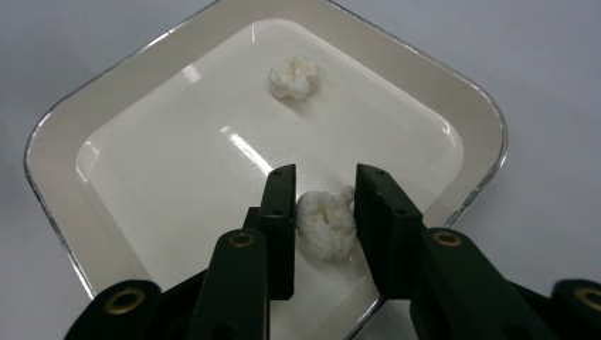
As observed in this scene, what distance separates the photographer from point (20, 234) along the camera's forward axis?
0.129 meters

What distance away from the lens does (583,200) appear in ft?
0.372

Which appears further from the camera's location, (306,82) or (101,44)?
(101,44)

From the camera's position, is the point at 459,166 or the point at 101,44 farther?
the point at 101,44

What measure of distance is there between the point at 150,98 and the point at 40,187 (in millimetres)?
62

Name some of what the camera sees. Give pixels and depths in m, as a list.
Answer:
- tray (64, 163): 0.135 m

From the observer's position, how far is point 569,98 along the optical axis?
13.4 cm

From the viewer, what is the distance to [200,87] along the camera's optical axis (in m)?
0.155

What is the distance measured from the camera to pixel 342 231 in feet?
0.282

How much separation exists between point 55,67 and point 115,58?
0.117 ft

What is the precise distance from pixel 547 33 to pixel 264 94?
0.144 m

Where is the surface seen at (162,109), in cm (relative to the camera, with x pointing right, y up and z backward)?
(-6.7, 2.9, -15.1)

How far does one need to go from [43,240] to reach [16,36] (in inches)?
5.93

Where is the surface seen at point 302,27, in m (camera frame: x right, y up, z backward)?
(0.001, 0.077, -0.166)

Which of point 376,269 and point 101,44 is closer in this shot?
point 376,269

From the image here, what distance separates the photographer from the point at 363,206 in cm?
8.8

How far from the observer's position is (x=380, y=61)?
5.57 inches

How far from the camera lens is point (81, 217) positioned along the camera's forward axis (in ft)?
0.403
